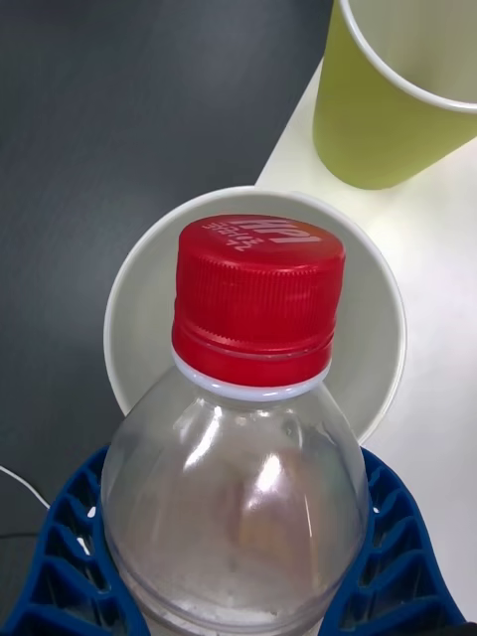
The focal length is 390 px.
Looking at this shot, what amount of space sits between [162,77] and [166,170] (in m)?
0.290

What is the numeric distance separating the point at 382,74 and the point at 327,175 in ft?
0.753

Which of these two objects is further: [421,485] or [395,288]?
[421,485]

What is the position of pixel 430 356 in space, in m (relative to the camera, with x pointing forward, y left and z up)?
(0.497, -0.248, -0.046)

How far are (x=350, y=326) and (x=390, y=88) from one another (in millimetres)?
185

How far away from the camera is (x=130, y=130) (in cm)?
120.4

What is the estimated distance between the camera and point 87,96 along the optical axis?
120.8cm

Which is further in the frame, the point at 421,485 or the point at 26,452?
the point at 26,452

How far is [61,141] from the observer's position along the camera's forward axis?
1.209m

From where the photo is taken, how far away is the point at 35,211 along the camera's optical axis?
120.8cm

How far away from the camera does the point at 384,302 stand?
0.919ft

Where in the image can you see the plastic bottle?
(243,436)

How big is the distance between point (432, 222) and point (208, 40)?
3.503 feet

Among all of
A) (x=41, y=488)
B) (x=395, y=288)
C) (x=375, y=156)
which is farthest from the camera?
(x=41, y=488)

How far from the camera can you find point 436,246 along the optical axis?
1.643ft

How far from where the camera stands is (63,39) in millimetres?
1207

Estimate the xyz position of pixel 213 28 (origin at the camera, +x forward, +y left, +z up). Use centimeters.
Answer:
(119.2, 7.3, 90.0)

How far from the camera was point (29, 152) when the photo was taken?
1.210 m
